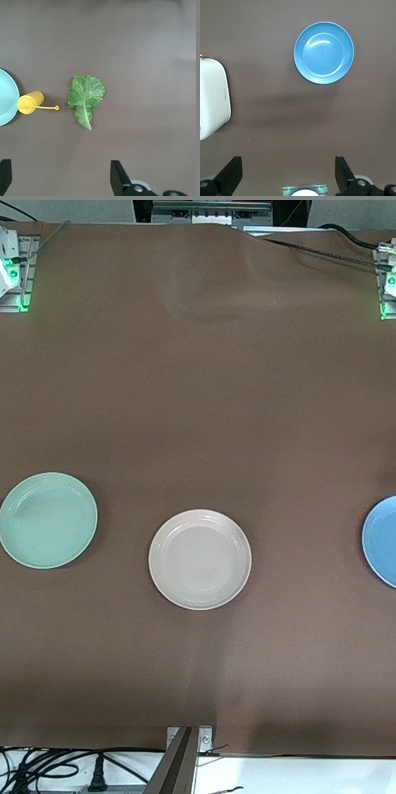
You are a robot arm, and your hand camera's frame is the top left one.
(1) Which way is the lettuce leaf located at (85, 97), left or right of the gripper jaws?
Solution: It's right for the lettuce leaf located at (85, 97).
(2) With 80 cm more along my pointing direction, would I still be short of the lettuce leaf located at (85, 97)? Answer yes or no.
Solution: No.
